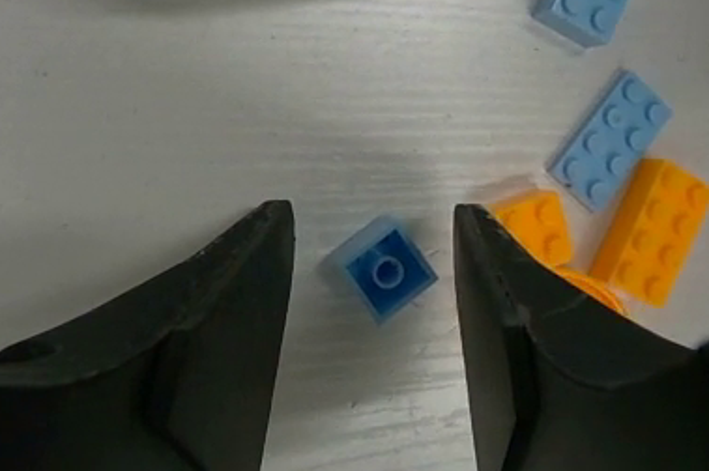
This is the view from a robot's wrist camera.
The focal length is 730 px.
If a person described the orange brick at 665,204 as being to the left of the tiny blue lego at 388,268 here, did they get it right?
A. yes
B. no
B
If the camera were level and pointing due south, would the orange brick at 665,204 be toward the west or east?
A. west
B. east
A
